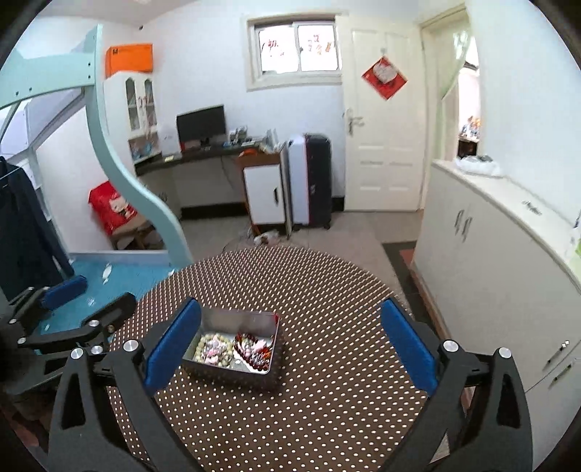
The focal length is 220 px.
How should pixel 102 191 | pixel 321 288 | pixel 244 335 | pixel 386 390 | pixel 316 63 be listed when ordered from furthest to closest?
pixel 316 63 → pixel 102 191 → pixel 321 288 → pixel 244 335 → pixel 386 390

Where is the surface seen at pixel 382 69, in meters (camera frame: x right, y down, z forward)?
(0.828, -1.500, 1.461)

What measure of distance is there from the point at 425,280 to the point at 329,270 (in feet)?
3.494

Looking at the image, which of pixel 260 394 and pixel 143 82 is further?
pixel 143 82

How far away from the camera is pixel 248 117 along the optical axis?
1903 millimetres

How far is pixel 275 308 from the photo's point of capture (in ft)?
1.278

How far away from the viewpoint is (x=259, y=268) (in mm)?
492

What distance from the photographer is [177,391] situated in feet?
0.804

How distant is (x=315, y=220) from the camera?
1.945m

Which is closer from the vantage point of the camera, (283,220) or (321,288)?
(321,288)

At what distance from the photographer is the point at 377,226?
198.3 centimetres

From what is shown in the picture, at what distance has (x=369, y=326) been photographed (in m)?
0.334

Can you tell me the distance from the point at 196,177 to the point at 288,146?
119.5 cm

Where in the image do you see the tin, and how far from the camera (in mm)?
(236, 316), 307 mm

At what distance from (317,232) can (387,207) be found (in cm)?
85.7

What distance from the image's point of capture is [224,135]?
1.930m

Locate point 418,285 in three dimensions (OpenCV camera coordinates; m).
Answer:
(0.829, 0.314, 1.256)

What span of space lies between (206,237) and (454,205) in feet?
6.579
